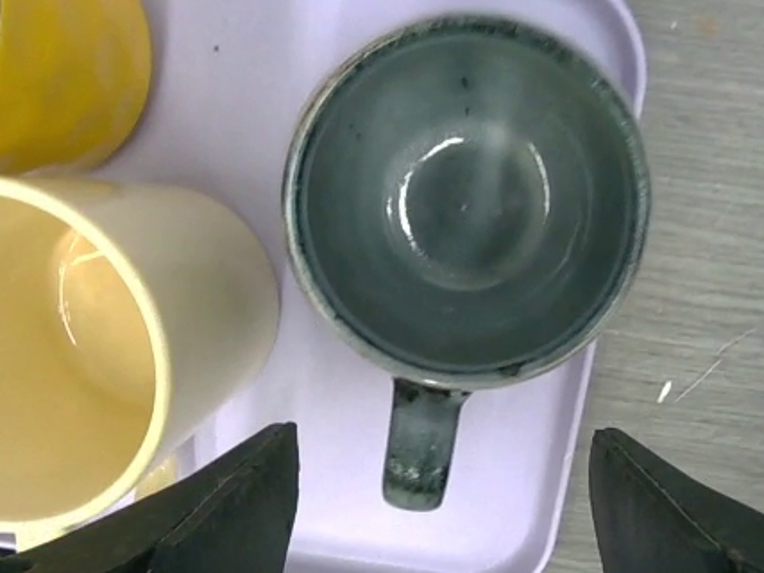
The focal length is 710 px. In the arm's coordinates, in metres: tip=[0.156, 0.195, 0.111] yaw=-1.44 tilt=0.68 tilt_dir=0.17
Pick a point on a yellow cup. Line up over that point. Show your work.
Yellow cup: pixel (18, 24)
Where the gripper would land: (444, 423)
Gap right in the image ≈ -0.094 m
Gap up in the image ≈ 0.089 m
Image right, in the arm's axes = (cos(yaw), sin(yaw)) = (cos(-1.44), sin(-1.44)) = (0.130, -0.991)
Image up, in the arm's axes = (-sin(yaw), cos(yaw)) = (0.991, 0.130)
Move = gap right * image right + gap up * image up = -0.094 * (0.130, -0.991) + 0.089 * (0.991, 0.130) = (0.076, 0.105) m
Target = tip + move = (0.156, 0.195) + (0.076, 0.105) = (0.232, 0.300) m
Distance to move = sqrt(0.076^2 + 0.105^2) = 0.130 m
Already lined up (within 0.02 m)? 0.130 >= 0.02, so no
